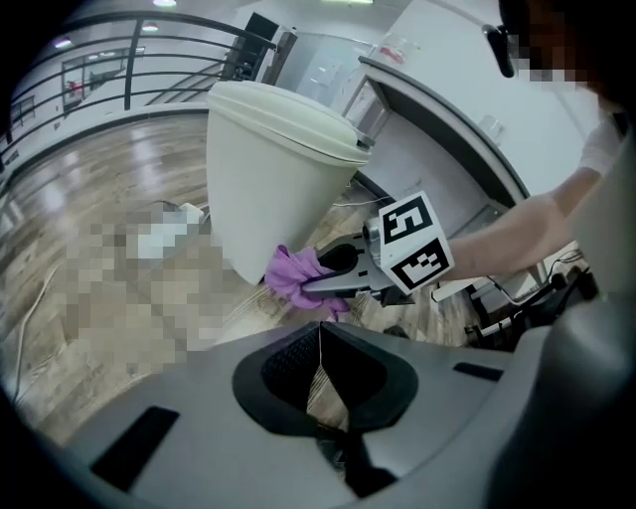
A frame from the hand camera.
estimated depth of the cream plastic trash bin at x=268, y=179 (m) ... 0.186
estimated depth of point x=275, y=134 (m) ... 0.137
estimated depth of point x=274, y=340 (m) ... 0.077
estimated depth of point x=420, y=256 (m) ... 0.122
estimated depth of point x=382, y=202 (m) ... 1.366
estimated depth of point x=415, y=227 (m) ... 0.125
